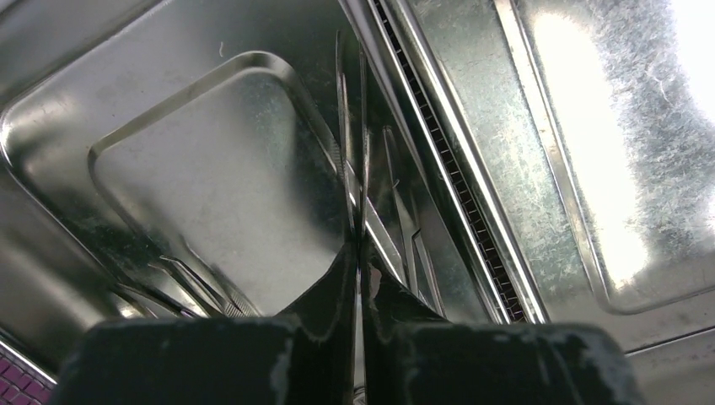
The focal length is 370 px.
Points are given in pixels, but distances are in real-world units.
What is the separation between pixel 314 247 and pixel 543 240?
0.306 feet

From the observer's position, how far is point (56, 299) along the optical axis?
146mm

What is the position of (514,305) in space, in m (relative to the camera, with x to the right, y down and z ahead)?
(0.044, 0.030, 0.107)

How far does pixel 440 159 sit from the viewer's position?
0.087 metres

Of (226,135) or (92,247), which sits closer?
(226,135)

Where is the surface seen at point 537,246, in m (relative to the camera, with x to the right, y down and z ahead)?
(0.071, 0.018, 0.147)

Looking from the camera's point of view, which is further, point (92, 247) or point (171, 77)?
point (92, 247)

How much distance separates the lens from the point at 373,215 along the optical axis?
0.473ft

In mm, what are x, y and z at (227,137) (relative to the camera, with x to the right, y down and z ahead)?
(-50, -24, 134)

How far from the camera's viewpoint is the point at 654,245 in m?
0.146

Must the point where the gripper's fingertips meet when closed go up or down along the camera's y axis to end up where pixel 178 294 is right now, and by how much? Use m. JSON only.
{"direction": "down", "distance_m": 0.024}

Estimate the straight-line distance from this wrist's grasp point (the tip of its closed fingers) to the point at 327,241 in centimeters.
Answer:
1.4

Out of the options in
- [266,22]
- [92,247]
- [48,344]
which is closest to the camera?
[266,22]

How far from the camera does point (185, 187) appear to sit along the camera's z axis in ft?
0.472

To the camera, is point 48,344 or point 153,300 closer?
point 48,344

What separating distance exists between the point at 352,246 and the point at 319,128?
0.045 metres

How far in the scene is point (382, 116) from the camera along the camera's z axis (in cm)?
12.5

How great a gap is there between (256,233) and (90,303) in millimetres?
80

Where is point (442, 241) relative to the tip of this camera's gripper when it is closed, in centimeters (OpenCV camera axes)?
(3.4, -0.3, 0.1)

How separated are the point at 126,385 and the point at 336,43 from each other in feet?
0.363

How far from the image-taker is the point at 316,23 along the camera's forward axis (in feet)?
0.377

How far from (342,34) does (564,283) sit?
13.5cm

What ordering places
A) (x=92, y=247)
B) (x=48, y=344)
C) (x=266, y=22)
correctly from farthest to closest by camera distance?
1. (x=92, y=247)
2. (x=48, y=344)
3. (x=266, y=22)

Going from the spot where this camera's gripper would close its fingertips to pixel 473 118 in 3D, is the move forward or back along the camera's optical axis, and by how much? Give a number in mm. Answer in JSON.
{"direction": "back", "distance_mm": 25}

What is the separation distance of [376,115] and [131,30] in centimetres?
8.3

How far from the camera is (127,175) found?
14.2 centimetres

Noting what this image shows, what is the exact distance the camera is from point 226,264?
161 millimetres
